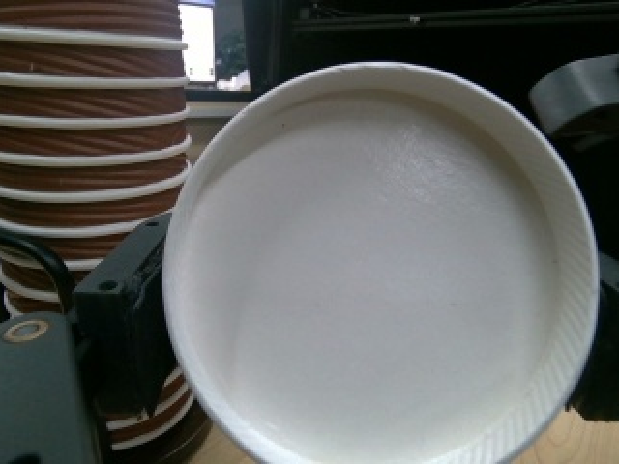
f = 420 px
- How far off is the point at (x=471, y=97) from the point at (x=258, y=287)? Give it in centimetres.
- 5.3 centimetres.
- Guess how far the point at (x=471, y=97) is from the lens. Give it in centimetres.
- 7.8 centimetres.
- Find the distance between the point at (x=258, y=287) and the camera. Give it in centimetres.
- 8.0 centimetres.
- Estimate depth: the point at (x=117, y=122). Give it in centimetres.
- 15.0 centimetres.
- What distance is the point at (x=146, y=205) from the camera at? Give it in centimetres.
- 16.9 centimetres.
